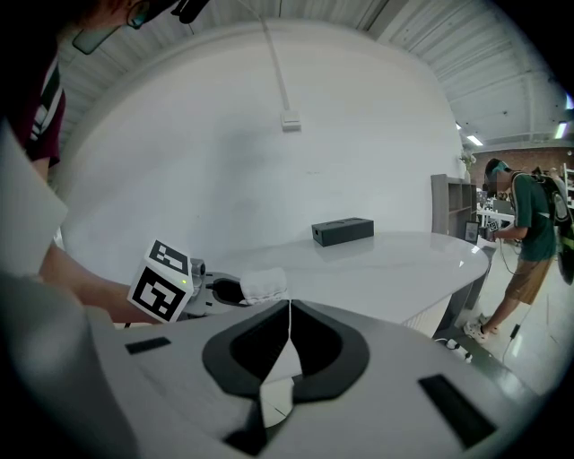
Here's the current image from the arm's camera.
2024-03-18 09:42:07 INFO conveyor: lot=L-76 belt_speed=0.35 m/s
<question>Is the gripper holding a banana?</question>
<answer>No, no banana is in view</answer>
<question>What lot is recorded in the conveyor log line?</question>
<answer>L-76</answer>
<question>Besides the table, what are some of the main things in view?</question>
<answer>Dark box, cube with black-and-white markers, shelf, people</answer>
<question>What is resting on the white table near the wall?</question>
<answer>A dark rectangular box is on the white table.</answer>
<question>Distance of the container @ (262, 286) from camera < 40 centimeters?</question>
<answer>Yes.</answer>
